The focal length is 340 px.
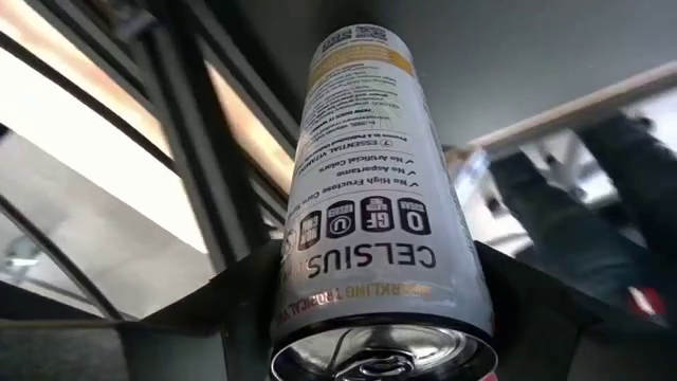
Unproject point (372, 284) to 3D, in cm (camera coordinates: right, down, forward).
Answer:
(0.6, 1.9, 7.1)

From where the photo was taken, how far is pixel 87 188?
1.426m

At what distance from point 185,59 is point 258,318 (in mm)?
116

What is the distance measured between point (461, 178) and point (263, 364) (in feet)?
0.746

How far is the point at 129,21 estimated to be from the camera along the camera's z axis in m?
0.134

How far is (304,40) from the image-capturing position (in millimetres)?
205

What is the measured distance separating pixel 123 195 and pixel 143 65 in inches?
7.90

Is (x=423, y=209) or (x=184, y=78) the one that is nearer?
(x=423, y=209)

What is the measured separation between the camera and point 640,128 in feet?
0.856

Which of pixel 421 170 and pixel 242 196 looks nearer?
pixel 421 170

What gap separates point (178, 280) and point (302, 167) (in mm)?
2155

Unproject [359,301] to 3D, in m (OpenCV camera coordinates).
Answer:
(0.004, 0.022, 0.070)

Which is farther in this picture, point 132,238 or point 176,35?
point 132,238

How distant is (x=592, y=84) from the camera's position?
0.759 feet

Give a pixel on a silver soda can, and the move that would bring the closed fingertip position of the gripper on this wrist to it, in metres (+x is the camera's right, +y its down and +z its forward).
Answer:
(365, 201), offset (-0.004, -0.017, -0.025)

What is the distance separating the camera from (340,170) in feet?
0.307

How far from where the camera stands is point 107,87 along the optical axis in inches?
8.55

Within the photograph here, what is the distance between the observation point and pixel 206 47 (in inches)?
7.45
